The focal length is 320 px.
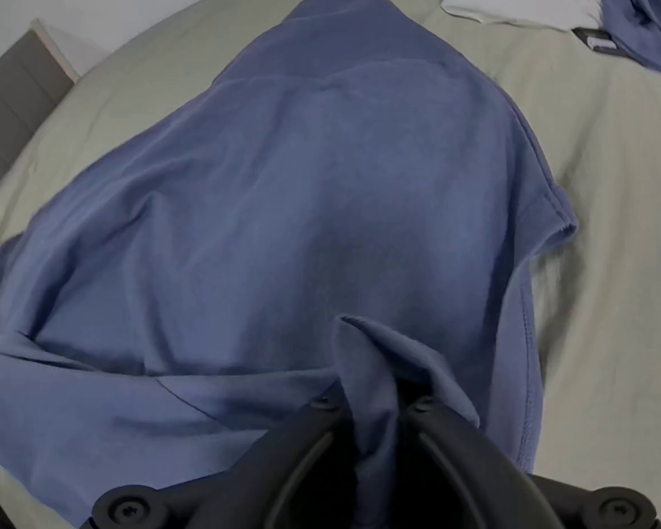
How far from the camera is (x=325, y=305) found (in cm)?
13.5

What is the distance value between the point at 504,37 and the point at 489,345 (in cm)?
23.6

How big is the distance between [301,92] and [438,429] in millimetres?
200

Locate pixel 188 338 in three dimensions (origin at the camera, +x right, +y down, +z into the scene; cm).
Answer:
(-7.3, 3.7, 15.2)

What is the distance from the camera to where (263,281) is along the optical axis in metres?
0.150

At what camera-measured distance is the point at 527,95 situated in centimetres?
14.9

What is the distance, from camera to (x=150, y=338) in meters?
0.158

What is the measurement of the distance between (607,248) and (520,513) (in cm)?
11.5

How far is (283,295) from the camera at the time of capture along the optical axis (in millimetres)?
144

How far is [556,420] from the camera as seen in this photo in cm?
8.4

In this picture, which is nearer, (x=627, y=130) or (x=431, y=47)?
(x=627, y=130)

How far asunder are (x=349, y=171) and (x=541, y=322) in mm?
113

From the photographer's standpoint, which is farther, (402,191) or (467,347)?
(402,191)

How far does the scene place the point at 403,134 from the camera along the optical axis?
156 millimetres

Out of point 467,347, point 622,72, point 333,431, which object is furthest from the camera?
point 622,72

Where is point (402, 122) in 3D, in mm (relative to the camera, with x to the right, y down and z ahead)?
(37, -77, 159)

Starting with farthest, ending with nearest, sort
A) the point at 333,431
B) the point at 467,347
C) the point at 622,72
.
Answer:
the point at 622,72 > the point at 467,347 > the point at 333,431

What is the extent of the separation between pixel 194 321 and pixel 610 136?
0.807 ft

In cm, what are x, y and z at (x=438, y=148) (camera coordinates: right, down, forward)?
(5.2, -5.8, 14.6)

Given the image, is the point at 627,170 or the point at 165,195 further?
the point at 165,195

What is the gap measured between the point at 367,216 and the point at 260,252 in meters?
0.054

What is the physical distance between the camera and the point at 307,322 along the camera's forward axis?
135 millimetres

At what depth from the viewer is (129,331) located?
0.545 feet
